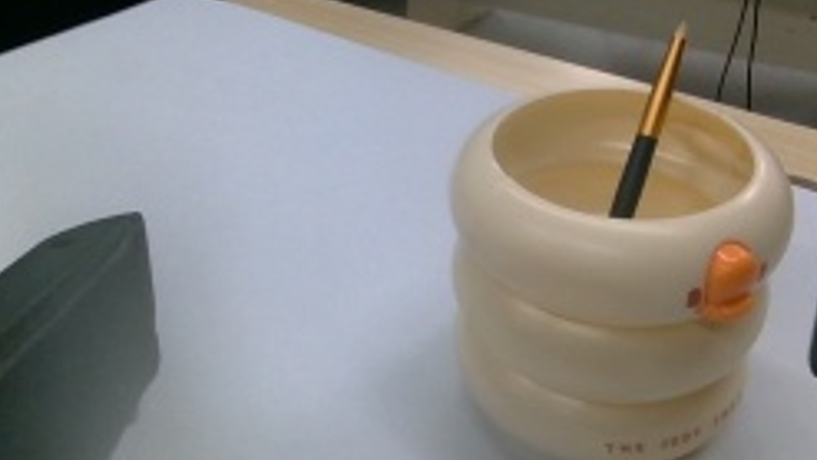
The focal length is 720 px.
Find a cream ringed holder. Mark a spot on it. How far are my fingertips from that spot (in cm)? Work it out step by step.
Where the fingertips would meet: at (475, 234), depth ≈ 11.2 cm
Cream ringed holder: at (620, 273), depth ≈ 18.5 cm
Ahead = object depth - fingertip depth = 18.5 - 11.2 = 7.3 cm
Right of the fingertips ≈ 4.3 cm
Down from the fingertips ≈ 1.4 cm
Total distance = √(ahead² + right² + down²) = √(7.3² + 4.3² + 1.4²) = 8.6 cm
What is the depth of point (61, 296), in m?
0.066
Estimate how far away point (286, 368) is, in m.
0.281
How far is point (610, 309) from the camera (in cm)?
19.2
